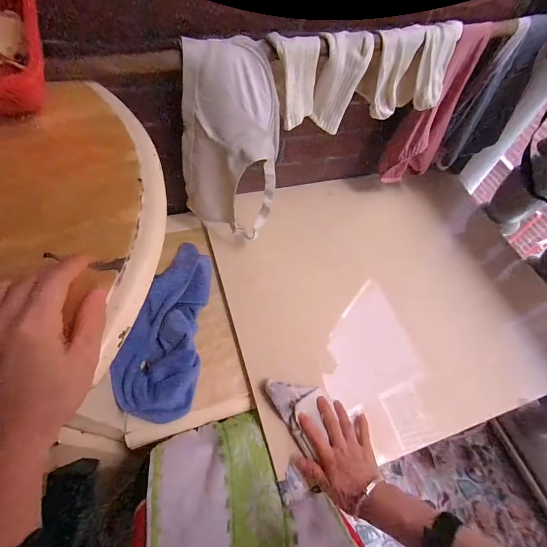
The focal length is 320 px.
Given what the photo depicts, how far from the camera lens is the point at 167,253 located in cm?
71.6

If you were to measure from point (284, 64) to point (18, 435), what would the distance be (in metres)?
0.503

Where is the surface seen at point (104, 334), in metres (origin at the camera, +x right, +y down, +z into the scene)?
(-0.130, 0.047, 0.245)

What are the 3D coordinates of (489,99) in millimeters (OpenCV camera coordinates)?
(431, -348, 634)

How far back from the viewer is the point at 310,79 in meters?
0.496

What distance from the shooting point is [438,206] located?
1.003 metres

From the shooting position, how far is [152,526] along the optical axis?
0.399 metres

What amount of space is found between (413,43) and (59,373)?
2.056ft

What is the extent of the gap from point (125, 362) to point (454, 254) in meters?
0.967

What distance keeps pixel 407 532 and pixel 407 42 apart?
66.4 cm

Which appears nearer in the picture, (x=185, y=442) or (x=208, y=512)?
(x=208, y=512)

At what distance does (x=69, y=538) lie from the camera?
0.243m

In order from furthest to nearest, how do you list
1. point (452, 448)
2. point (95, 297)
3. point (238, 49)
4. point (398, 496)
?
point (452, 448) → point (238, 49) → point (398, 496) → point (95, 297)

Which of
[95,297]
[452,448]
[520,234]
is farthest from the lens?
[452,448]

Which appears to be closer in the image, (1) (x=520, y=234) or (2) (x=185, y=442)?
(2) (x=185, y=442)

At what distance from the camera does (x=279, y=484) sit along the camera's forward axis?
0.454 m

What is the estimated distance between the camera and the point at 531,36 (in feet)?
1.786

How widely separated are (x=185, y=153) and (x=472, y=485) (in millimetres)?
1062

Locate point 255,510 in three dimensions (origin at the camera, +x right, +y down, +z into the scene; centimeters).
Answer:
(-2.5, 32.8, 44.1)

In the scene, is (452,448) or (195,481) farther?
(452,448)

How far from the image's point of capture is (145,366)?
509mm

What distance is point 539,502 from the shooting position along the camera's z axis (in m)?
0.816

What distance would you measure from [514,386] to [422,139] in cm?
74.2
